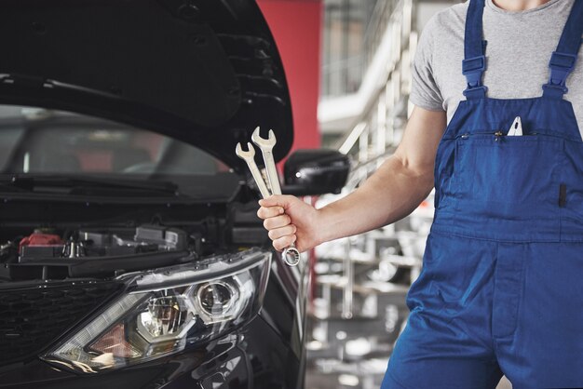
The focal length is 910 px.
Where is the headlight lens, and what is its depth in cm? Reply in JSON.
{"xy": [169, 313], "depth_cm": 197.2}
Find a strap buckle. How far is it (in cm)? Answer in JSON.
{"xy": [560, 71], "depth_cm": 183.2}
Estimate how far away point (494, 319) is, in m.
1.799
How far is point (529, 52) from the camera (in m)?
1.895
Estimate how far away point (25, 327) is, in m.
1.913
